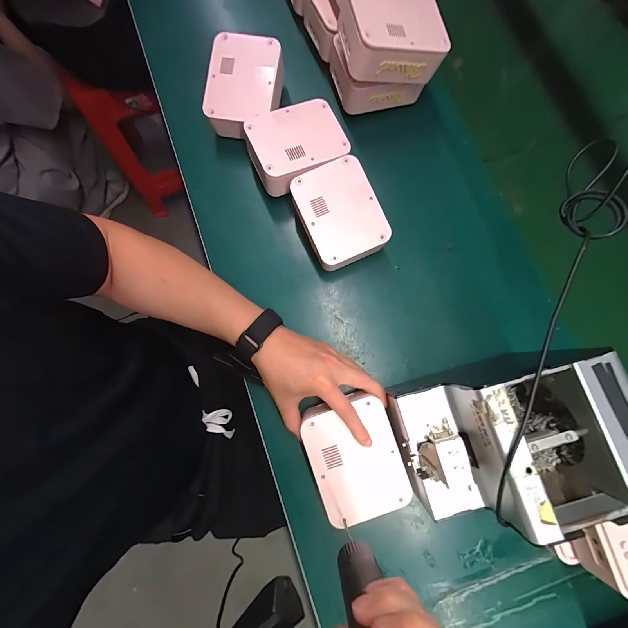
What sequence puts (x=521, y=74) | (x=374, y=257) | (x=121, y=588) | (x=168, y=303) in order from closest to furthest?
(x=168, y=303)
(x=374, y=257)
(x=521, y=74)
(x=121, y=588)

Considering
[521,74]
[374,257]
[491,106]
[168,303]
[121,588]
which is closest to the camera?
[168,303]

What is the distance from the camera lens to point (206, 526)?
0.461 m

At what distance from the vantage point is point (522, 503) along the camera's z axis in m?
0.226

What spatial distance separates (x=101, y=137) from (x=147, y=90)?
0.956ft

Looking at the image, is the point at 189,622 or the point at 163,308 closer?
the point at 163,308

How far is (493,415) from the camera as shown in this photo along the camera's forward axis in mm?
237

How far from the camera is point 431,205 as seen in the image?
43.2 cm

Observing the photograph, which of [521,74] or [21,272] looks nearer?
[21,272]

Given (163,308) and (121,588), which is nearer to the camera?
(163,308)

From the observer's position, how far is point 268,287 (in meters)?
0.436

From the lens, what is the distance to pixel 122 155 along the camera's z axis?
949mm

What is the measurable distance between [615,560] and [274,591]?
319 mm

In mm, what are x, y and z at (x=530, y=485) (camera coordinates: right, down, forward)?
(171, 136, 227)

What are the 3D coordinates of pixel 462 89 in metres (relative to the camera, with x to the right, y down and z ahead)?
(0.245, -0.370, 0.470)

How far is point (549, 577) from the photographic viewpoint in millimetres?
340

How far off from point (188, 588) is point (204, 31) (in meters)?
1.603

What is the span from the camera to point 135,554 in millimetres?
968

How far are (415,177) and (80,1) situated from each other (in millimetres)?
770

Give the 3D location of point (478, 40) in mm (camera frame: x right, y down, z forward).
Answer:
(285, -474, 497)

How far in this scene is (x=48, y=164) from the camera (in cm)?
89.7

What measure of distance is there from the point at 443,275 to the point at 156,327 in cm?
44.2

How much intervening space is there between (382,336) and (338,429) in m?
0.143
